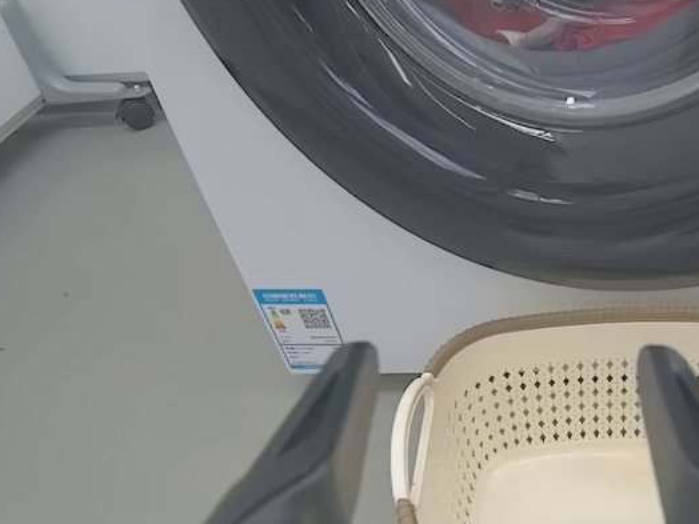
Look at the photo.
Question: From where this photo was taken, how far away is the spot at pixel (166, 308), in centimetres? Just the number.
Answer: 87.2

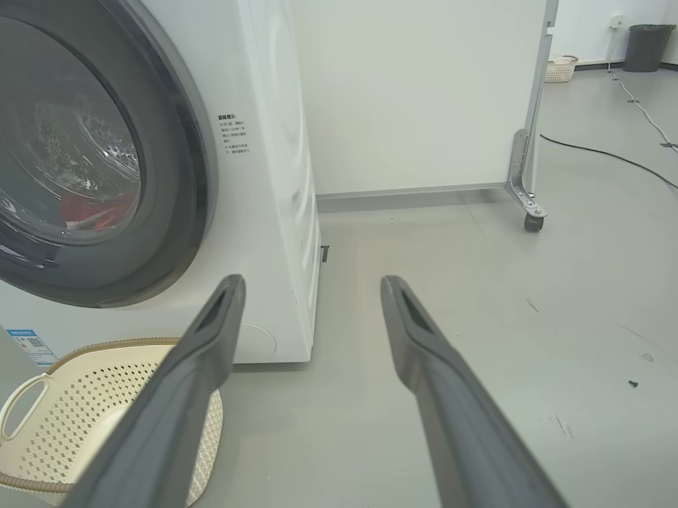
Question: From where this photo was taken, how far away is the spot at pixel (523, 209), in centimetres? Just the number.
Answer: 113.1

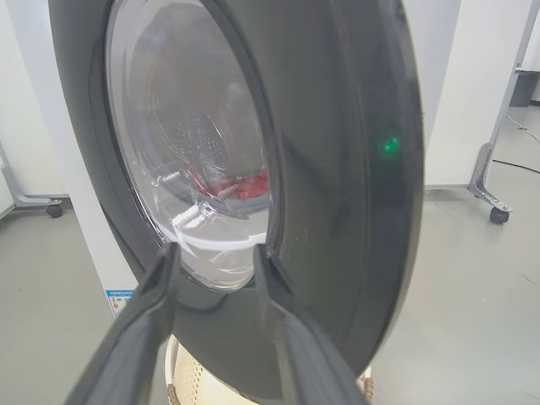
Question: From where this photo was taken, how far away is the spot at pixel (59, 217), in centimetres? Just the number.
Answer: 112.4

